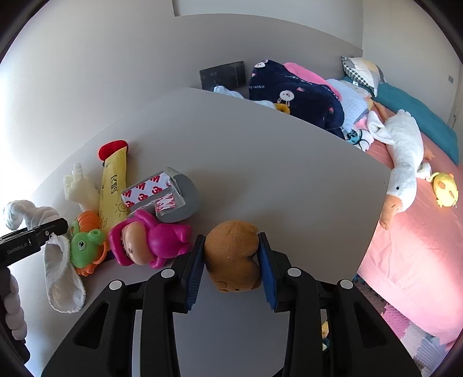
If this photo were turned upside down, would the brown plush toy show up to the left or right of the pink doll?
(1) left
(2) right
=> (1) left
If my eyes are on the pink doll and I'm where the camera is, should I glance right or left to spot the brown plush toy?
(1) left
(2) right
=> (2) right
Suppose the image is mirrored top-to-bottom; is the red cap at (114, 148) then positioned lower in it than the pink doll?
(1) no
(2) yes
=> (2) yes
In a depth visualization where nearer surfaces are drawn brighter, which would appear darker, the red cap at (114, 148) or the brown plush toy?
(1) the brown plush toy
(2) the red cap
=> (2) the red cap
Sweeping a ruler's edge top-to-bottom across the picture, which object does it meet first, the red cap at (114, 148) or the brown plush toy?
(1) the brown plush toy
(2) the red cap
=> (2) the red cap
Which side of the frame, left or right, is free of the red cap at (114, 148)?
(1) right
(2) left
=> (1) right
